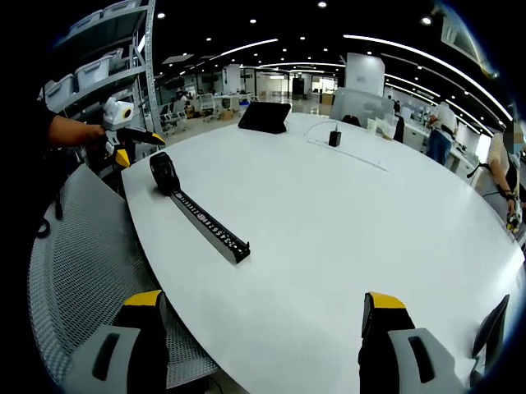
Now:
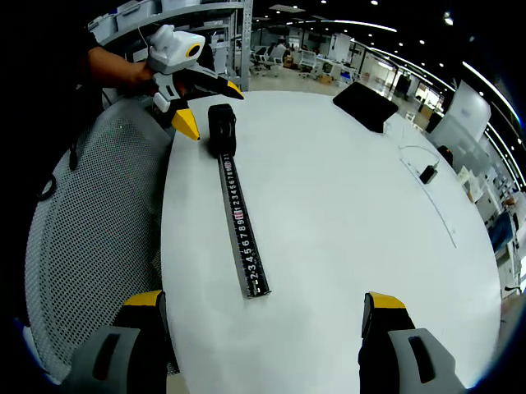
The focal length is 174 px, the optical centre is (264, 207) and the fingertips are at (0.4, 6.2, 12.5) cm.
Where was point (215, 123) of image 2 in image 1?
[158, 166]
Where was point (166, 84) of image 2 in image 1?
[112, 136]
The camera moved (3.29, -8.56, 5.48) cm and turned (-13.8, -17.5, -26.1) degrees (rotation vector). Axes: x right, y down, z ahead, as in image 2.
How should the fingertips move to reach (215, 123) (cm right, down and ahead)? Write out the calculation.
Match in image 1: (158, 166)
Lens distortion: too large to triangulate
Depth: about 26.5 cm
Right of the camera: about -8.4 cm
Down from the camera: about -14.5 cm
From the fingertips = (right, down, depth) - fingertips = (-8.4, -14.5, 26.5) - (0.4, 6.2, 12.5) = (-8.8, -20.7, 14.0) cm
Is that point where the fingertips would close? no
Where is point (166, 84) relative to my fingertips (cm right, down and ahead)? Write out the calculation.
Match in image 1: (112, 136)
Lens distortion: too large to triangulate
Depth: about 15.8 cm
Right of the camera: about -13.0 cm
Down from the camera: about -16.3 cm
From the fingertips = (right, down, depth) - fingertips = (-13.0, -16.3, 15.8) - (0.4, 6.2, 12.5) = (-13.4, -22.5, 3.3) cm
Is that point where the fingertips would close? no
